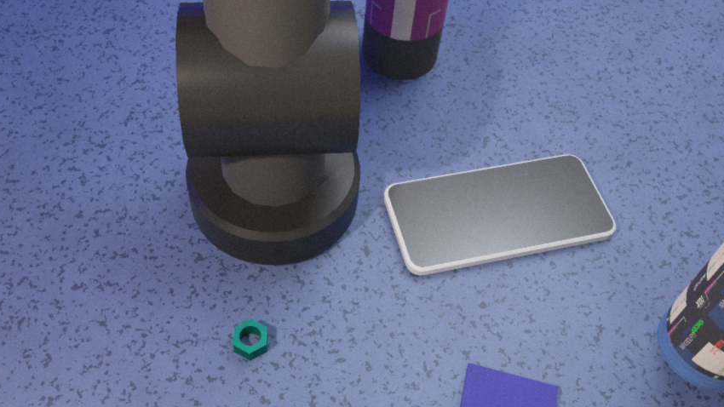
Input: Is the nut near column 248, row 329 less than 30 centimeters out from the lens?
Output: No.
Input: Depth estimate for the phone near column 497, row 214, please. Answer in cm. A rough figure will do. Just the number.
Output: 51
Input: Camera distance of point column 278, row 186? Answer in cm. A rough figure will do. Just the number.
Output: 45
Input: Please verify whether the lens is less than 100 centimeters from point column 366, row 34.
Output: Yes.
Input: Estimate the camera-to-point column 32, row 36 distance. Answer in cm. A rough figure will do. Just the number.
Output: 59
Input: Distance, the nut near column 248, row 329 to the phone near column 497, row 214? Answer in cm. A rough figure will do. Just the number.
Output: 18
